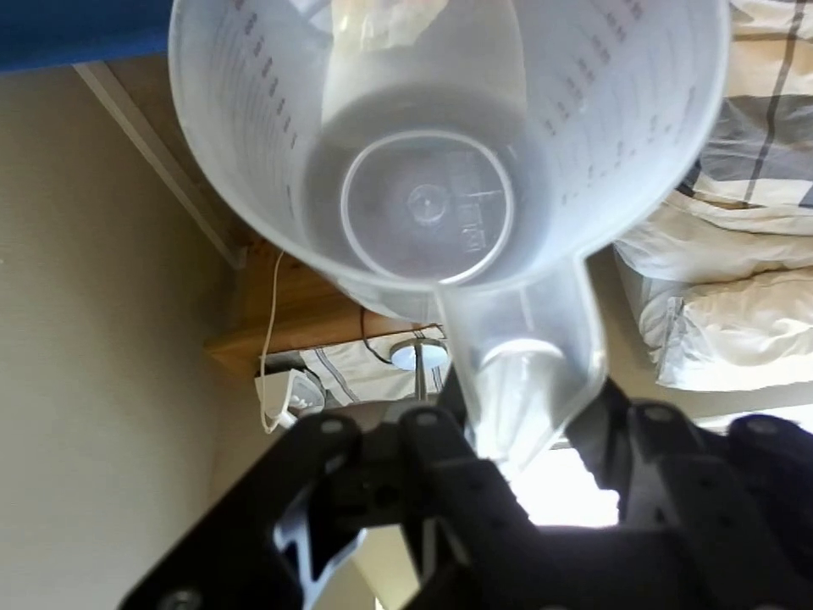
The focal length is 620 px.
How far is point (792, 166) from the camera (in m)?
0.94
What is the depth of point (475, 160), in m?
0.23
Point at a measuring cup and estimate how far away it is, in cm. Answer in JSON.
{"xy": [439, 138], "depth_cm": 23.5}
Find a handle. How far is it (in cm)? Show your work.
Location: (522, 324)
Endpoints: (512, 282), (550, 444)
Size in pixels = sqrt((550 - 512)^2 + (444 - 282)^2) = 166 px
True size: about 3.9 cm
Depth = focal length * true size / size in pixels = 620 * 3.9 / 166 = 14.6 cm
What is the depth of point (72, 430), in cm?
115.7
